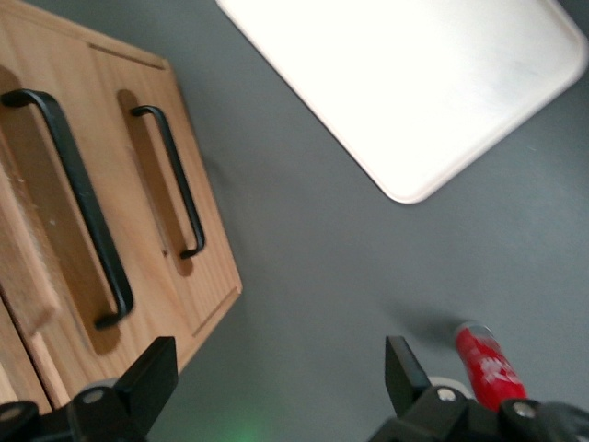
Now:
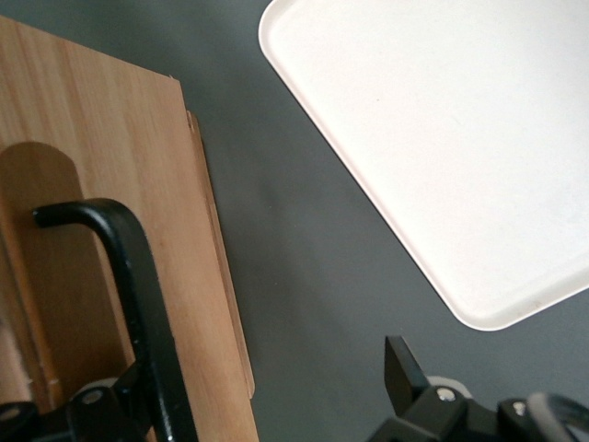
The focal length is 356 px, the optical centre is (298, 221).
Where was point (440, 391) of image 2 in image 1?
on the gripper
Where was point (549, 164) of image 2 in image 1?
[440, 71]
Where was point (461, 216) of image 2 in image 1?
[384, 119]
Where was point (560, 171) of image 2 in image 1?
[448, 76]
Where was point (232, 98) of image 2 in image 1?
[199, 46]
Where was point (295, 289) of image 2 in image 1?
[266, 197]
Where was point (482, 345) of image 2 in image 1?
[411, 219]
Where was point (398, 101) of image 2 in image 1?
[328, 35]
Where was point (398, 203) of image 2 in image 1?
[337, 114]
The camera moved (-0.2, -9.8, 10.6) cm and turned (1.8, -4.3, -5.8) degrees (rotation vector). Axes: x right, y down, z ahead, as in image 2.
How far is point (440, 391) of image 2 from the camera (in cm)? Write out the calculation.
In image 1: it moves with the camera, so can't triangulate
Estimated depth ≈ 9.5 cm
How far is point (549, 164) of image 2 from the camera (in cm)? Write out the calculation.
In image 1: (440, 71)
Lens distortion: small
Corrected for the turn = (440, 71) rotated by (-1.8, 4.3, 5.8) degrees = (484, 96)
Parallax in y = 96 - 164 = -68 px
Pixels from centre = 96 - 221 = -125 px
Depth = (focal length * move down - pixels from centre * move ahead) / parallax = (356 * (-9.8) - (-125) * 10.6) / (-68) = (-3488.8 - (-1325)) / (-68) = -2163.8 / (-68) = 31.8 cm
